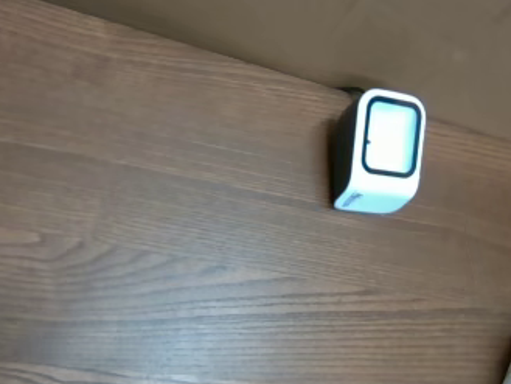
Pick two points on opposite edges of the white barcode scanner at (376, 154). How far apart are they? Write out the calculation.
Physical span ~ 13.8 cm
Edges: (371, 211), (383, 89)
Span in the image = sqrt((383 - 371)**2 + (211 - 89)**2) = 123 px
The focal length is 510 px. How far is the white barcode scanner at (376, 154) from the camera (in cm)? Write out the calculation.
Distance = focal length * physical span / span in the image = 510 * 13.8 / 123 = 57.2 cm
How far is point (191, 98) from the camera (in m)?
0.567
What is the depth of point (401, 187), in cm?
56.8
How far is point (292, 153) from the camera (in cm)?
60.2
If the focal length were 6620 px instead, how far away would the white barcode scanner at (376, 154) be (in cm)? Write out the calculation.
Distance = focal length * physical span / span in the image = 6620 * 13.8 / 123 = 742.7 cm
